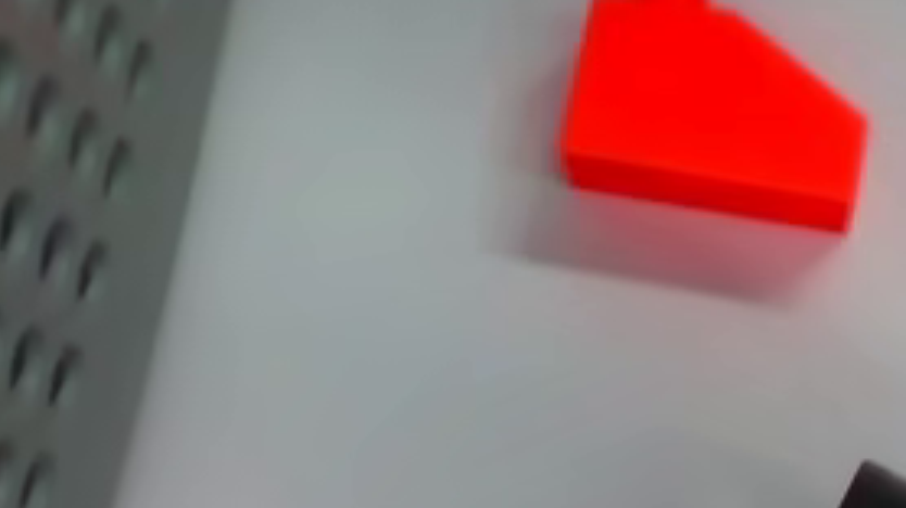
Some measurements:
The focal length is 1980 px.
How wide is the small red block located at (695, 112), for grasping purposes?
Looks like 2.1 centimetres.
How far from the camera would you say the small red block located at (695, 112) is?
Its depth is about 21.0 centimetres.
Longest visible extent of the small red block located at (695, 112)?
It comes to about 3.1 centimetres.
